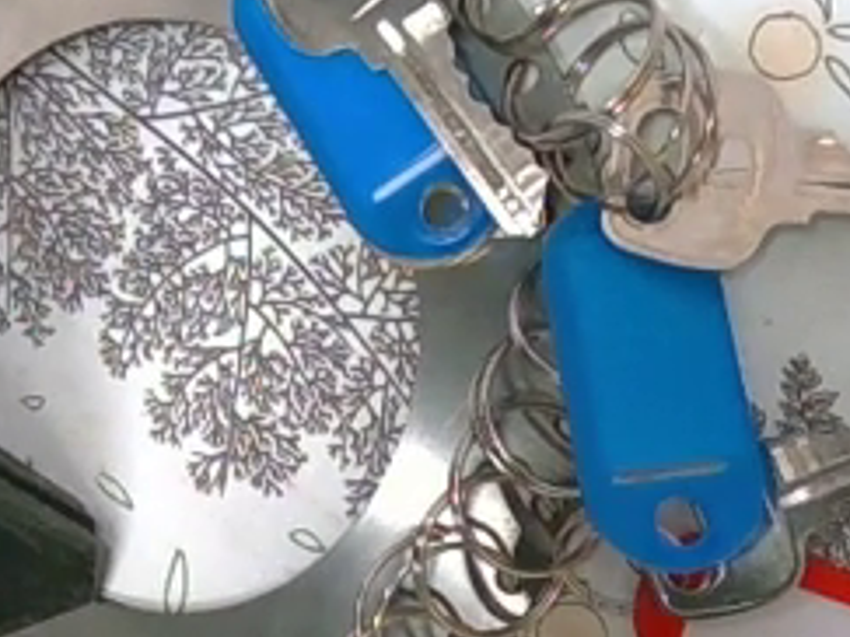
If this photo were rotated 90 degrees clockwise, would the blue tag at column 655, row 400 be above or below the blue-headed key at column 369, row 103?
below
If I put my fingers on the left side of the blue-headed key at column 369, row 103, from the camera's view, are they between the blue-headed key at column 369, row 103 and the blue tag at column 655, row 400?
no
